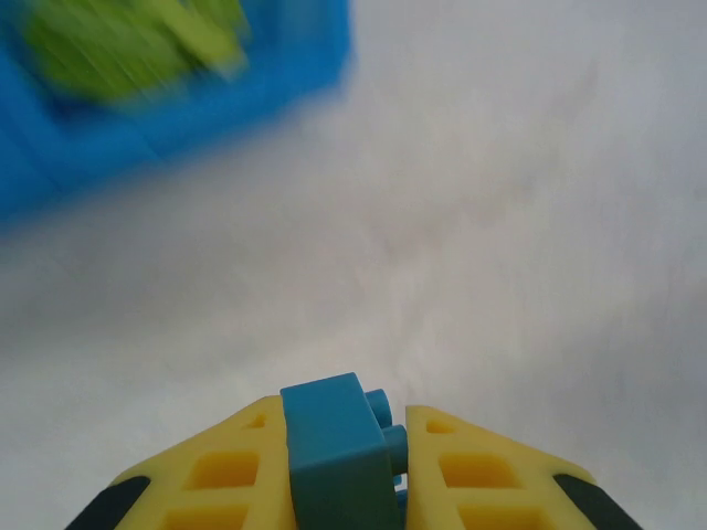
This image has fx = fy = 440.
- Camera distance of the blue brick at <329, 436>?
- 7.4 centimeters
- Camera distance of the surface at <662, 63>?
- 36.4 centimeters
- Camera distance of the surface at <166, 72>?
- 22.0 centimeters
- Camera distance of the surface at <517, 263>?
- 28.0 centimeters
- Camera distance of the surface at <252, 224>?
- 24.5 centimeters
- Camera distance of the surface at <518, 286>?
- 27.5 centimeters
